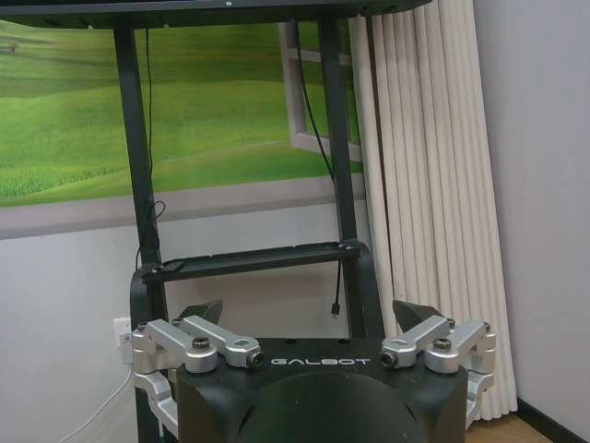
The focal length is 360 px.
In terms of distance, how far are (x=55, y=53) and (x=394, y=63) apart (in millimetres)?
922

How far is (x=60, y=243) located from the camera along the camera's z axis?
991 millimetres

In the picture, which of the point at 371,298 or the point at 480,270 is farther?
the point at 480,270

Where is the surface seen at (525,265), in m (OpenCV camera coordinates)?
(0.651, 0.109, 0.989)

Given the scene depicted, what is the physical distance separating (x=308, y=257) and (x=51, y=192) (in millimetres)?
740

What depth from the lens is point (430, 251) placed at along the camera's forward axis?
3.305 ft

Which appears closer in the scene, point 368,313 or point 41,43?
point 368,313

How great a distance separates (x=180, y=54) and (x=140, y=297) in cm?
68.3

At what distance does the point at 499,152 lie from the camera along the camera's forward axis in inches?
40.52

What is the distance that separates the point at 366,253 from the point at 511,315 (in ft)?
1.801

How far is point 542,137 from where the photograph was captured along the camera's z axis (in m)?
0.889

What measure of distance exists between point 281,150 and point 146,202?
41.3 cm

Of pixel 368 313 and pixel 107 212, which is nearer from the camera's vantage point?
pixel 368 313

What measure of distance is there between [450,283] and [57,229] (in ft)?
3.627

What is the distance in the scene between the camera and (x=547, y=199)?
90.0 cm

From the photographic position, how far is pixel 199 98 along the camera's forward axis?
1033mm

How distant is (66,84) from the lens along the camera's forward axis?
0.976m

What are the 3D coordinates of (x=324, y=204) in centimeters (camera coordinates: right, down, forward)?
(10.5, -6.5, 110.5)

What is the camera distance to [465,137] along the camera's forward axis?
101.0 cm

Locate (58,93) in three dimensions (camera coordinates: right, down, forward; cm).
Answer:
(-63.3, -36.1, 97.4)

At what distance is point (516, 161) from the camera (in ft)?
3.203
